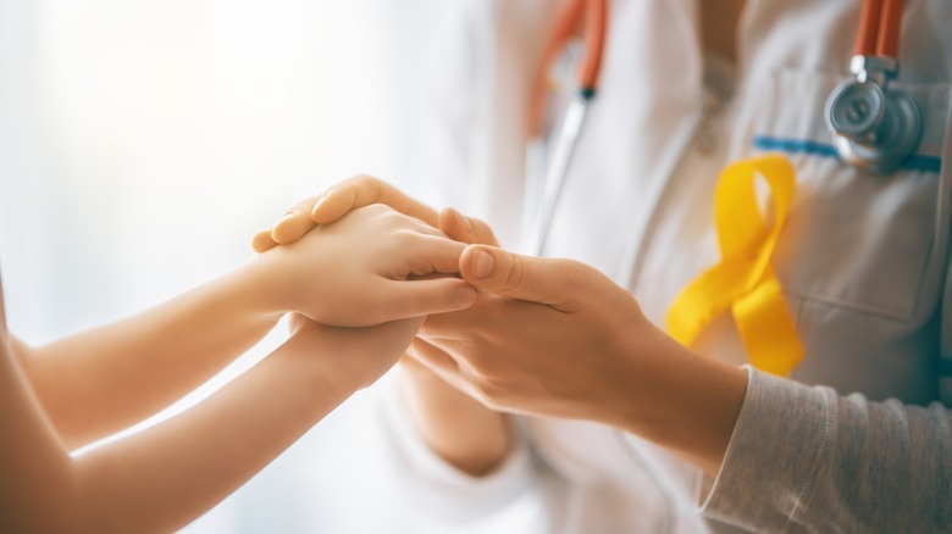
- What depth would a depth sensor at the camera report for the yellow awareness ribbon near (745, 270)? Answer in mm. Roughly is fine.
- 538 mm.
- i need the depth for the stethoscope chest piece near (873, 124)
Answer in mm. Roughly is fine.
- 504 mm.
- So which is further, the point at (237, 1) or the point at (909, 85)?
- The point at (237, 1).
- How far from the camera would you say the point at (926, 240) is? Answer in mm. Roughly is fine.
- 510 mm.
